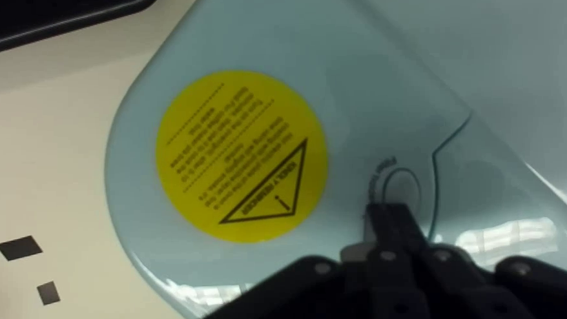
Compute the depth of the point at column 98, row 79 in camera coordinates.
=> approx. 387 millimeters
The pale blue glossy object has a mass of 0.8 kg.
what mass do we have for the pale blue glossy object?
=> 0.8 kg
closest to cam between the point near column 24, row 0 and the point at column 159, row 217?
=> the point at column 159, row 217
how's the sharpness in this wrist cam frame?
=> It's a bit soft, with fine details looking blurry.
What is the distance between the camera and the point at column 305, row 25?
=> approx. 166 millimeters
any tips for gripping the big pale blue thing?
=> Grip it gently but securely, since its smooth, glossy surface could slip.
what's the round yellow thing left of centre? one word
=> Sticker
Please estimate how far the oval button near column 402, row 186 lies from the point near column 24, row 0.
=> approx. 339 millimeters
